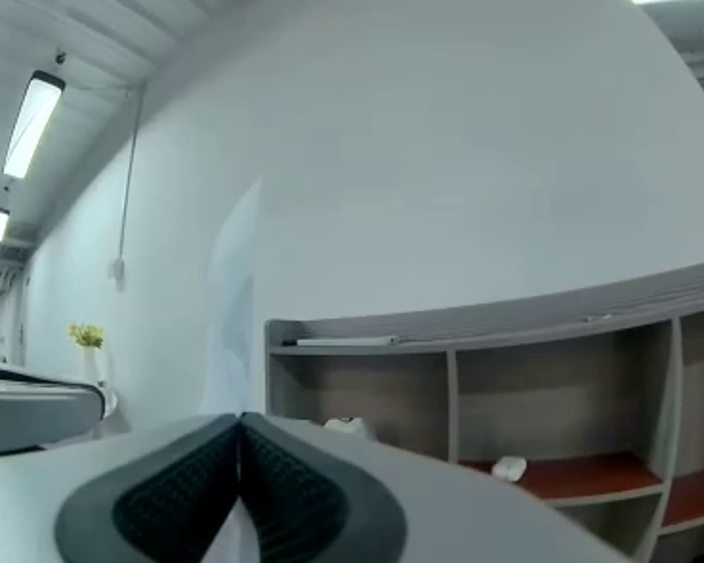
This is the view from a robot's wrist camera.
Query: Which is further into the scene, the surface at (14, 239) or the surface at (348, 296)?
Result: The surface at (14, 239).
Query: Which is further into the scene, the surface at (214, 126) or the surface at (147, 159)?
Result: The surface at (147, 159).
Query: Which is further into the scene, the surface at (153, 67) or the surface at (98, 399)?
Result: The surface at (153, 67).
Query: Please tell me the depth of the surface at (287, 151) as seen from the camera. No need to be exact.
Result: 73 cm.
Query: How far is it from the surface at (287, 151) over to the surface at (98, 399)? No need to be exact.
Result: 74 cm.
Query: What's the spatial distance between the surface at (14, 239) and the surface at (348, 296)? No need to be exact.
Result: 482 cm.
